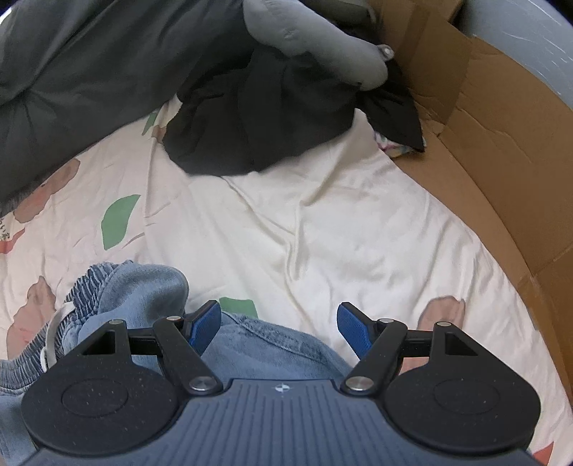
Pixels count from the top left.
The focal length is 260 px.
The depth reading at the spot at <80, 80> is 11.9 inches.
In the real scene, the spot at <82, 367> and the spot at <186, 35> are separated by 18.6 inches, point to point.
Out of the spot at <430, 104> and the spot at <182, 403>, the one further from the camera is the spot at <430, 104>.
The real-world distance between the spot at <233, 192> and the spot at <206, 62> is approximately 9.6 inches.
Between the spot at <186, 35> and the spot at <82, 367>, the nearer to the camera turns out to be the spot at <82, 367>.
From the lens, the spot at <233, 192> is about 12.5 inches away.
